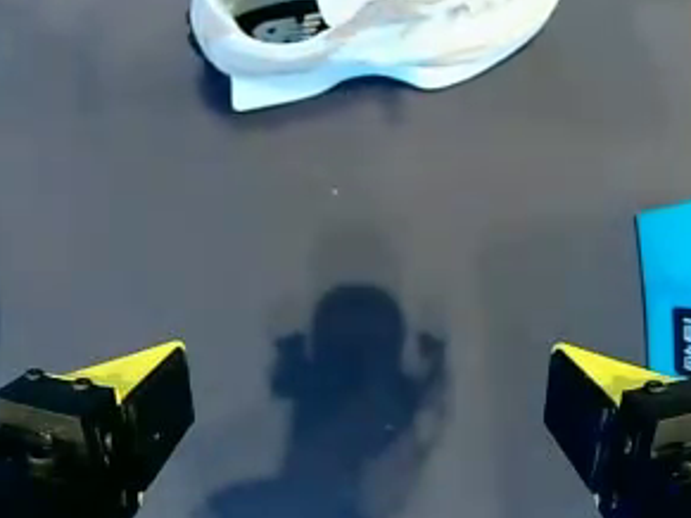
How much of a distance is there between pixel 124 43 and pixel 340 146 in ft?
0.714

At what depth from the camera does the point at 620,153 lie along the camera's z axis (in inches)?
14.66

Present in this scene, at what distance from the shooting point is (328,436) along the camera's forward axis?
381 millimetres

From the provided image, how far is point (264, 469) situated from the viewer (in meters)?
0.382

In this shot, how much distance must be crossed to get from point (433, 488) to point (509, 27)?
365 millimetres

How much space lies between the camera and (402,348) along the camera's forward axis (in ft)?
1.242

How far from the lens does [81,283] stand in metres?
0.385

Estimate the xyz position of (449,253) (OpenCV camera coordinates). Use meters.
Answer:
(0.079, -0.004, 0.377)

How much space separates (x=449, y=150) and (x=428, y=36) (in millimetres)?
95

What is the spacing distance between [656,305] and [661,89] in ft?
0.643

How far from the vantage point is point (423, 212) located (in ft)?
1.238

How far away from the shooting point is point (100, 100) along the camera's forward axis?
384 millimetres

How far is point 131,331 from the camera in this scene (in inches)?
15.12

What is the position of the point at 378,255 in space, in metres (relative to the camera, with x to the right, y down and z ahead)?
(0.025, -0.003, 0.379)

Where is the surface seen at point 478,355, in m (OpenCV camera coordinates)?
(0.102, 0.077, 0.377)

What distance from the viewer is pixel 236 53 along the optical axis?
29.9cm

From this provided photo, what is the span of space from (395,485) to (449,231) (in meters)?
0.212

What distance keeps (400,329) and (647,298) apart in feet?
0.693
